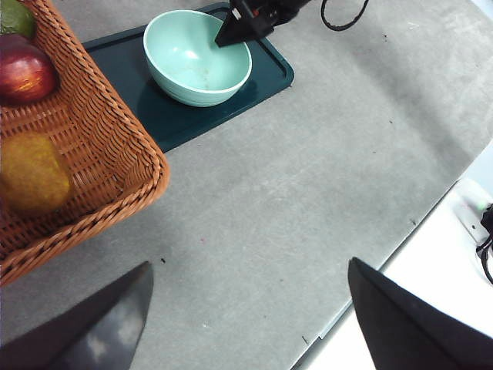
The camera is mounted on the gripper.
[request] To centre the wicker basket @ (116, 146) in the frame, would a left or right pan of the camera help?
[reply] left
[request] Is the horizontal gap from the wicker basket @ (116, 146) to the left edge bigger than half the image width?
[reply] no
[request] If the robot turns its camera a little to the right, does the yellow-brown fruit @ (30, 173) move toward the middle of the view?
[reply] no
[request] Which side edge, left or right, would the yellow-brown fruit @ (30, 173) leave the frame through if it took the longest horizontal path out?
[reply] right
